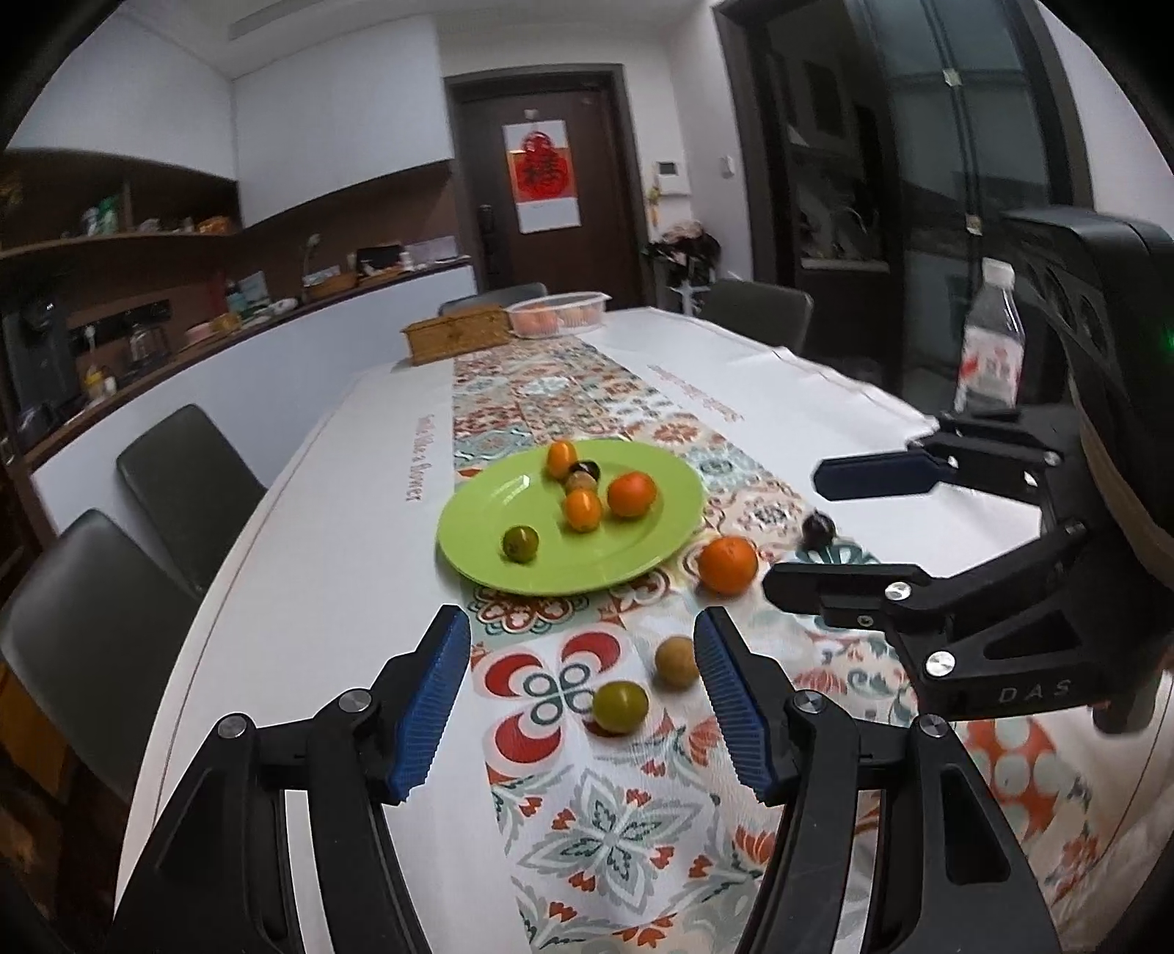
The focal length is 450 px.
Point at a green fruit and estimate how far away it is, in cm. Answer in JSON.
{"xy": [621, 704], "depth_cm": 20.6}
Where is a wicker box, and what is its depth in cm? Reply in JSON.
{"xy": [475, 329], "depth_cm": 103.5}
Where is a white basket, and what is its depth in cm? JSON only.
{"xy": [548, 316], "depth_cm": 102.5}
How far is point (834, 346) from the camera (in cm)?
210.8
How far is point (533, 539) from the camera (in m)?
0.330
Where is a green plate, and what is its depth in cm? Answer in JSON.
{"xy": [515, 492], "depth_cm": 42.2}
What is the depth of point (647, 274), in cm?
228.5
